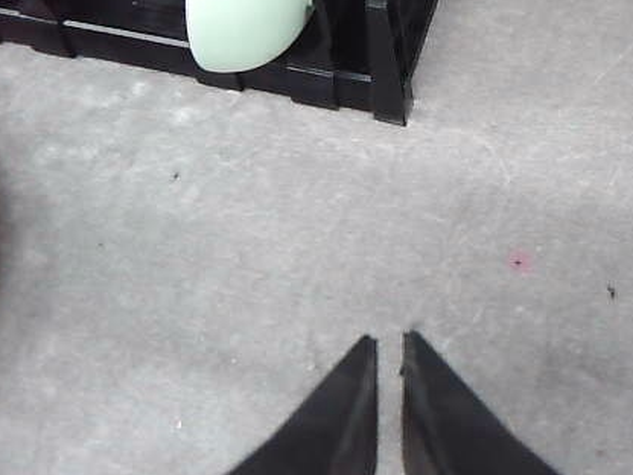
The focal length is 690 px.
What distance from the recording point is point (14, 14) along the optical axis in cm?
34.8

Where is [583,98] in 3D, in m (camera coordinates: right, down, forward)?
(0.119, -0.062, 0.293)

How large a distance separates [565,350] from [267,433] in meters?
0.116

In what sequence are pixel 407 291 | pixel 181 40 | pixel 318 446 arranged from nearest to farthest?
pixel 318 446, pixel 407 291, pixel 181 40

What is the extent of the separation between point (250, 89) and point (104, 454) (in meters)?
0.169

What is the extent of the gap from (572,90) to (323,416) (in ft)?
0.812

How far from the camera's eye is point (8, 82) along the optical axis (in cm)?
36.3

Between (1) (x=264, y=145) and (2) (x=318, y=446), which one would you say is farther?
(1) (x=264, y=145)

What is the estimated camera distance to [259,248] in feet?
0.974

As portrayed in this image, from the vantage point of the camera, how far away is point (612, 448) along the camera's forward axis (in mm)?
238

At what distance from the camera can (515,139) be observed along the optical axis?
292 mm

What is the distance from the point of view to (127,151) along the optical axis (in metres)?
0.331

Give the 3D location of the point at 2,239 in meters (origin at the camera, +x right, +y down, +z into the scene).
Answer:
(-0.139, 0.000, 0.326)

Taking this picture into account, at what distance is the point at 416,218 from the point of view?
0.287 m

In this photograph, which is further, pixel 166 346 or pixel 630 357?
pixel 166 346

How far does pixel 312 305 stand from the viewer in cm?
28.2

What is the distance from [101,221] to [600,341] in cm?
21.7

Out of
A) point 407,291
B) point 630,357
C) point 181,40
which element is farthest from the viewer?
point 181,40

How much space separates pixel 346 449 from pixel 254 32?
0.175 meters

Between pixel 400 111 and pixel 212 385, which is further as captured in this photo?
pixel 400 111

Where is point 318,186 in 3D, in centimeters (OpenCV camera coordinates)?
(0.1, -2.2, 30.3)

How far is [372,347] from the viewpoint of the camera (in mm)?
120

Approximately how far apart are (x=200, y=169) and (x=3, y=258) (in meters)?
0.093
